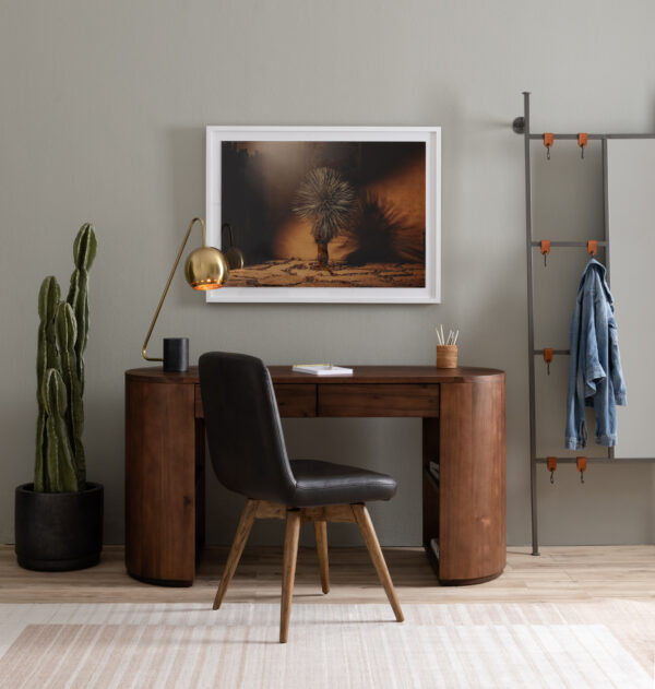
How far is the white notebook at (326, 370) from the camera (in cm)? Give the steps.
Endpoints: (292, 369), (353, 371)
Actual span ≈ 23.0 cm
Span in the image = sqrt((353 - 292)^2 + (371 - 369)^2) = 61 px
Focal length ≈ 760 px
Depth = focal length * actual span / span in the image = 760 * 23.0 / 61 = 286.6 cm
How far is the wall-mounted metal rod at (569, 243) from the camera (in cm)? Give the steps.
Endpoints: (531, 243), (607, 244)
Actual span ≈ 32.3 cm
Span in the image = sqrt((607 - 531)^2 + (244 - 243)^2) = 76 px
Depth = focal length * actual span / span in the image = 760 * 32.3 / 76 = 323.0 cm
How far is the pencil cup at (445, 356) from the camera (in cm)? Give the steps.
Endpoints: (446, 344), (446, 369)
Actual span ≈ 9.9 cm
Span in the image = 369 - 344 = 25 px
Depth = focal length * actual span / span in the image = 760 * 9.9 / 25 = 301.0 cm
